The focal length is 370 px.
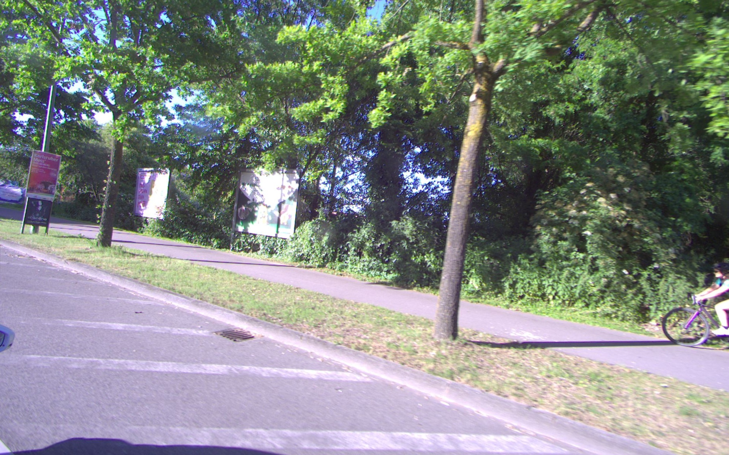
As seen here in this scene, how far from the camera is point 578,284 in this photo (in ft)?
29.2

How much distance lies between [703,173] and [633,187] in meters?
2.56

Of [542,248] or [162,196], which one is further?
[162,196]

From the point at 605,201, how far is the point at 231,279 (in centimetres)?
908

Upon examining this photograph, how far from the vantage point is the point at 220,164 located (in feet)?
58.2

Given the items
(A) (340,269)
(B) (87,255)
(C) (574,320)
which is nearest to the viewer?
(C) (574,320)

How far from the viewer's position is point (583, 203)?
9.63 m

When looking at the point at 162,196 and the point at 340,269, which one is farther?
the point at 162,196

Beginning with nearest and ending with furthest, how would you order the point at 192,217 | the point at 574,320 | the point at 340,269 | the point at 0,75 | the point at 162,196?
the point at 574,320
the point at 340,269
the point at 0,75
the point at 192,217
the point at 162,196

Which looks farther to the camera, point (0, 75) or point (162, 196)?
point (162, 196)

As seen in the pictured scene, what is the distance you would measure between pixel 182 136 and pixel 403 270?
550 inches

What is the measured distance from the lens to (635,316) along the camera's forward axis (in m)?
8.60

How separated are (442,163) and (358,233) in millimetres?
3495

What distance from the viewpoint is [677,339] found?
23.9 feet

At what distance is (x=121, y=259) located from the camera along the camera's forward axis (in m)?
9.53

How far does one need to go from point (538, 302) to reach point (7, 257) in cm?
1268

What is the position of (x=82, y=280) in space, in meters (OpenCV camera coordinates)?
(-5.46, 0.79, 7.22)

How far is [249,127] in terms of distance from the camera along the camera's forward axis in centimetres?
820

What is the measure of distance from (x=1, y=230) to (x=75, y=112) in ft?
18.3

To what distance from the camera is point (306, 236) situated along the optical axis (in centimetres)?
1366

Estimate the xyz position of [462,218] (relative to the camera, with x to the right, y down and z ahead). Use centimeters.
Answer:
(136, -26, 532)

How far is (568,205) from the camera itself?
10098 millimetres

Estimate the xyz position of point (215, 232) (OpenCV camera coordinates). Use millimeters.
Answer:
(-7308, -215, 18105)
